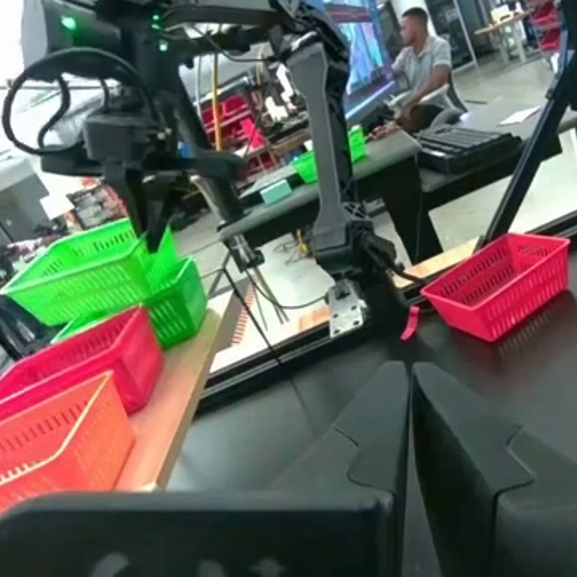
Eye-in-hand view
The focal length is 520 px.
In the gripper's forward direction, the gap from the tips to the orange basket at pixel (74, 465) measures 16.9 cm.
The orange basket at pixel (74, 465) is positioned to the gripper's left.
